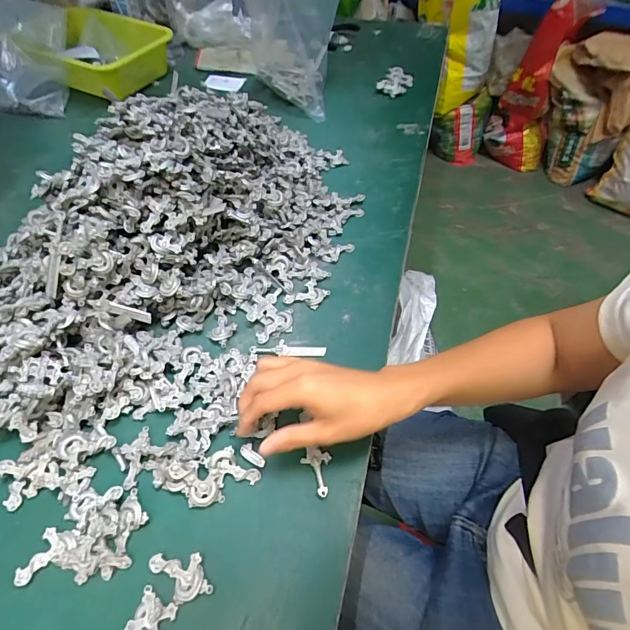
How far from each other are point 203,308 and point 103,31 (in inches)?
30.09

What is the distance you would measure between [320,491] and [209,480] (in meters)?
0.092

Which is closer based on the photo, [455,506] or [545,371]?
[545,371]

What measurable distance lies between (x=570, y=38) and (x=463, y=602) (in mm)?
2156

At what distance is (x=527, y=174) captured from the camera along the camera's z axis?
2017mm

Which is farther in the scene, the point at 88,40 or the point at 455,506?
the point at 88,40

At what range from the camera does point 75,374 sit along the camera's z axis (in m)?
0.366

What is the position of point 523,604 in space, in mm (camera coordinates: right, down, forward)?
(181, 251, 351)

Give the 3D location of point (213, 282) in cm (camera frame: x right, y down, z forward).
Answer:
(-10.8, -3.5, 43.2)

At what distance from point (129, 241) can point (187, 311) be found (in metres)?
0.092

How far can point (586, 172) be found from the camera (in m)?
1.883

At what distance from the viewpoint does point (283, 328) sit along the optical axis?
43.5 centimetres

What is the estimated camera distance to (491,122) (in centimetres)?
186.7

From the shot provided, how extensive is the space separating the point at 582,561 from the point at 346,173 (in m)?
0.531

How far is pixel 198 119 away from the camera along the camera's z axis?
0.449 metres

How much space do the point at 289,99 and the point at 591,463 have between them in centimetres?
71.5

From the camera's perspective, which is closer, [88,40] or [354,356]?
[354,356]

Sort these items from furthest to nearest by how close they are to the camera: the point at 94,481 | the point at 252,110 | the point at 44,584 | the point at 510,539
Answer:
the point at 252,110
the point at 510,539
the point at 94,481
the point at 44,584

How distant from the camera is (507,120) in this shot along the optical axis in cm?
184.3

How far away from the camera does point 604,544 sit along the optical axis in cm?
23.1

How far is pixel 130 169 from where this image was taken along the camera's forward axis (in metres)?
0.391

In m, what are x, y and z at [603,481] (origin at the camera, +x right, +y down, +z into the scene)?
(0.179, 0.103, 0.251)

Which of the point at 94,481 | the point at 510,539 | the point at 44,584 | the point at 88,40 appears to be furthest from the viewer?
the point at 88,40
